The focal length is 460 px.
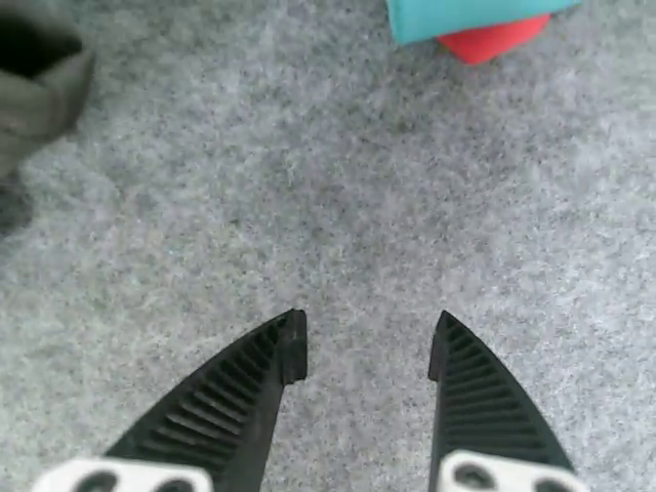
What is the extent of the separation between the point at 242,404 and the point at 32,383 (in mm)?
87

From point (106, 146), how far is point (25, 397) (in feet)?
0.262

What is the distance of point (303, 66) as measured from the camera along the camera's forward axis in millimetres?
132

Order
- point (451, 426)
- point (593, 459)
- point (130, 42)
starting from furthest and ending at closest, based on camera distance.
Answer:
1. point (593, 459)
2. point (130, 42)
3. point (451, 426)

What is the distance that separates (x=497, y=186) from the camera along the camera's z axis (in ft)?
0.474

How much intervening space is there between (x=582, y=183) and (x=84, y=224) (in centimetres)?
15.2

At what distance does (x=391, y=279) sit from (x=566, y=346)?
6.5 centimetres

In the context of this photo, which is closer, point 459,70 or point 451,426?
point 451,426

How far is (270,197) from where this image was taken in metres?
0.137

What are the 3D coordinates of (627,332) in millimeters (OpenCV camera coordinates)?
(99, 29, 158)

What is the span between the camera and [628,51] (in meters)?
0.142

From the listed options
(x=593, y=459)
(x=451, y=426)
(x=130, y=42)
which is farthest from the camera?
(x=593, y=459)

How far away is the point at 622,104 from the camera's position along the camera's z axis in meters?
0.145

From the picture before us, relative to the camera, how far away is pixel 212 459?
79 mm

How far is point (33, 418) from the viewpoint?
0.140 meters

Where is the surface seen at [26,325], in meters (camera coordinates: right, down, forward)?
(-0.091, 0.023, 0.136)

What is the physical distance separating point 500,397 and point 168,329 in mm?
96

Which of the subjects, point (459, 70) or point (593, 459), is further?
point (593, 459)

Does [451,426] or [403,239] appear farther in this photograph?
[403,239]

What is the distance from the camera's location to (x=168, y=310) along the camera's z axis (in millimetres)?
139

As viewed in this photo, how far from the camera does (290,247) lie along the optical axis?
140 millimetres

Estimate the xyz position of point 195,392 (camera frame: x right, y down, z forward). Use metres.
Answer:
(-0.029, 0.029, 0.093)

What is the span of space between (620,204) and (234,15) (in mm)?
132
